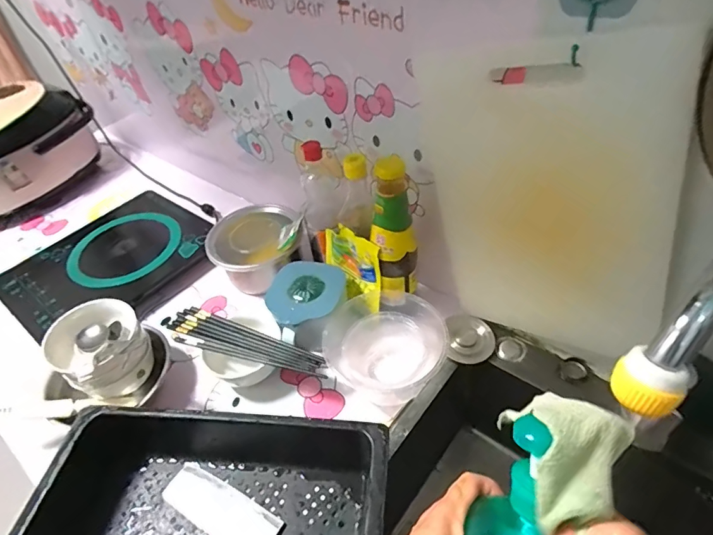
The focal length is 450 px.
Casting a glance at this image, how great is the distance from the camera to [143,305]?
77.7 cm

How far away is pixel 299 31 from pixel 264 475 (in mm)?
580

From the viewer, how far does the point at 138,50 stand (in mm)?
995

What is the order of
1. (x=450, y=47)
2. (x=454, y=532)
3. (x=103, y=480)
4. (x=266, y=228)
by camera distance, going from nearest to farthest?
(x=454, y=532) < (x=450, y=47) < (x=103, y=480) < (x=266, y=228)

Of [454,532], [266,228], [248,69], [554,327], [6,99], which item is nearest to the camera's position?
[454,532]

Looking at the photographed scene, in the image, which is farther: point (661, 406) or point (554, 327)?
point (554, 327)

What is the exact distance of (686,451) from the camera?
0.524 meters

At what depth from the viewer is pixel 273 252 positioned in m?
0.768

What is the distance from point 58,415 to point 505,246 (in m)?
0.638

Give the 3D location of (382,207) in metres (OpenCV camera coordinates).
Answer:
(0.034, -0.077, 0.586)

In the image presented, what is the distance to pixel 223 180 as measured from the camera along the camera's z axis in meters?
1.294

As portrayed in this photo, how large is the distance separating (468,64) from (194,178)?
0.928m

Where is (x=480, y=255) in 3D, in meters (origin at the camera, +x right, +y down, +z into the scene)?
(0.171, -0.017, 0.628)

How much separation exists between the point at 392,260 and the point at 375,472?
0.274m

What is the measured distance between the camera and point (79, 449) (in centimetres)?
52.4

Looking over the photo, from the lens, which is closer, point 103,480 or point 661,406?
point 661,406

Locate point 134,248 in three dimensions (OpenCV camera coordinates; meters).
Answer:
(-0.408, -0.034, 0.835)

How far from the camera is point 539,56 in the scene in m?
0.428

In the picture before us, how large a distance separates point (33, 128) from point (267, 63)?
1.930 ft

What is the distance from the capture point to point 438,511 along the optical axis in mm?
328

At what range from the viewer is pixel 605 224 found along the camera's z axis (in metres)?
0.502

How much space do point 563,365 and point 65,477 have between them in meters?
0.632

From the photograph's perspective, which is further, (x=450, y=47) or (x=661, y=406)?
(x=450, y=47)
